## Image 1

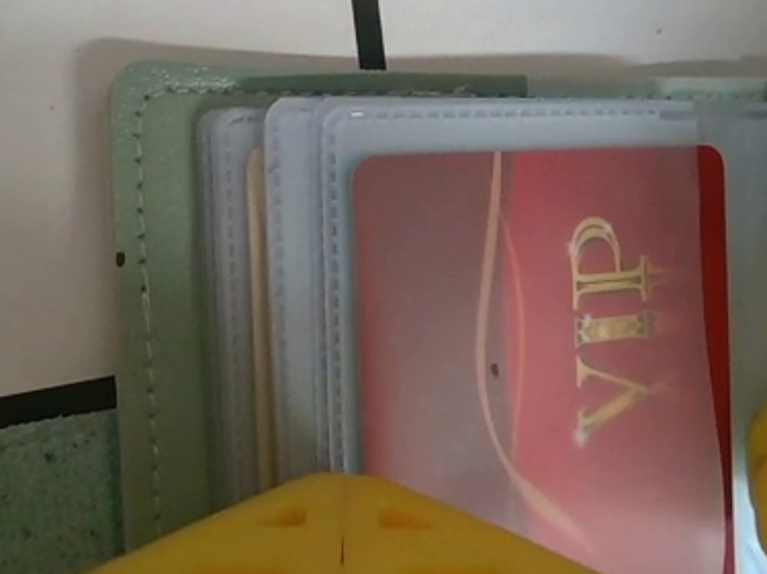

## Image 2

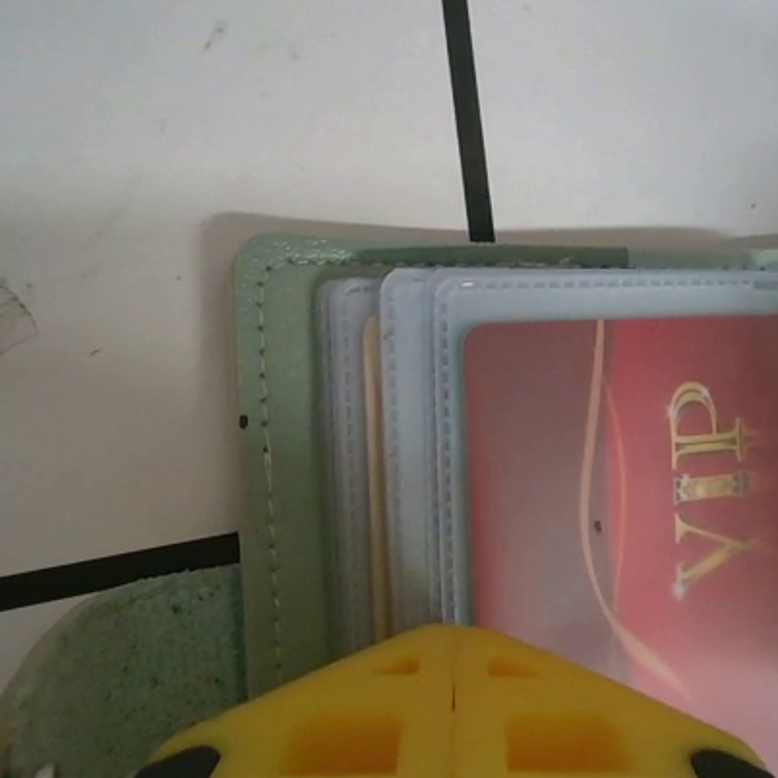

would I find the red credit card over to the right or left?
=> right
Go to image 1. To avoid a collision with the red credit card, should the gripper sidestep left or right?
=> left
